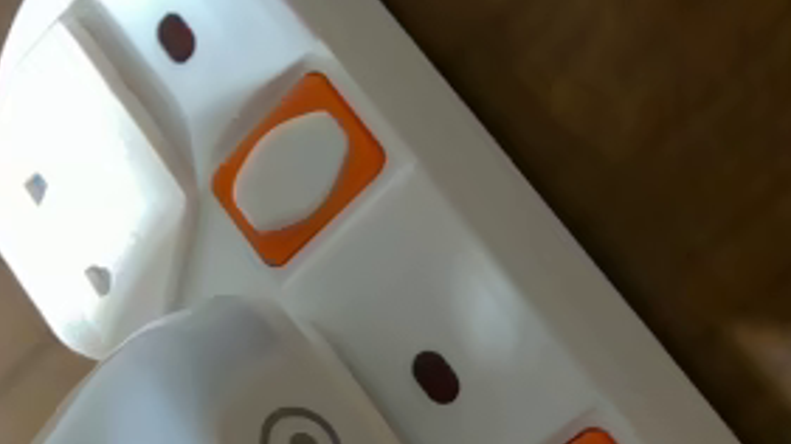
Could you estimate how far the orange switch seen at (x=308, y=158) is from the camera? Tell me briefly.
About 110 millimetres from the camera.
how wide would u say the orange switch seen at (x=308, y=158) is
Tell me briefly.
Just about 14 millimetres.
